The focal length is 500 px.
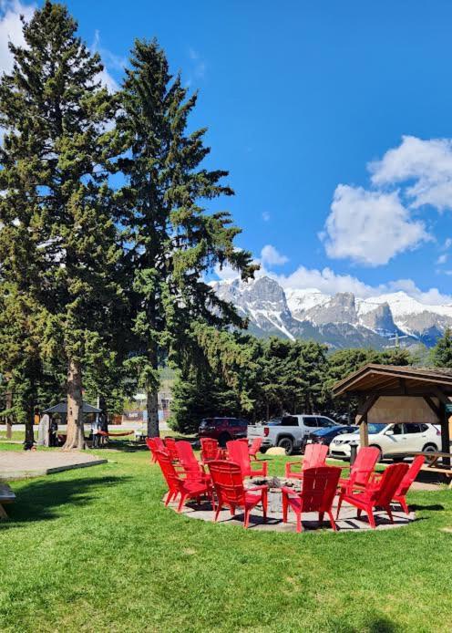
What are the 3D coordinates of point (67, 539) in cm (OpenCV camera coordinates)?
(-205, 288, 653)

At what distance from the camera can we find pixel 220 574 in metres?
5.32

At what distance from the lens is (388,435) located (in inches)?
742

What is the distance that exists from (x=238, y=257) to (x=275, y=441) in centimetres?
1004

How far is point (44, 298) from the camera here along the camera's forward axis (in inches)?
929

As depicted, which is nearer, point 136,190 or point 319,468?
point 319,468

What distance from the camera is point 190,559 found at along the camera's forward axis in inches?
228

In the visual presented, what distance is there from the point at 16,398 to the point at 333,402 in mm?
25545

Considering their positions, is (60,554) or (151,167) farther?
(151,167)

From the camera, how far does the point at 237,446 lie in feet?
37.0

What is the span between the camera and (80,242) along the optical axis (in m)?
22.7

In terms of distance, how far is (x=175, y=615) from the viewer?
4340mm

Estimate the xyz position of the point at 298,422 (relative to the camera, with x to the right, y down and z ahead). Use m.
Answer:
(3.31, 4.85, 23.05)

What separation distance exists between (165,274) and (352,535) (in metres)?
22.3

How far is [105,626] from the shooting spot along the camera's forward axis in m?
4.13

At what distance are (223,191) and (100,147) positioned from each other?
7174mm

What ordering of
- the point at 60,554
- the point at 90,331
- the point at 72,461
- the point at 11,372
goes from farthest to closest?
1. the point at 11,372
2. the point at 90,331
3. the point at 72,461
4. the point at 60,554

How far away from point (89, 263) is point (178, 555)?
20.0 m

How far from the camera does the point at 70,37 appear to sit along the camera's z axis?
2520 centimetres

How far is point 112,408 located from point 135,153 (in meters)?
26.4

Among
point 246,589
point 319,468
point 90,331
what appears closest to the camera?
point 246,589

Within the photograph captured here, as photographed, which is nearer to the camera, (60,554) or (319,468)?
(60,554)

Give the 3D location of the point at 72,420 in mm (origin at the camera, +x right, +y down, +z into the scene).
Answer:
(-7216, 4861, 23703)
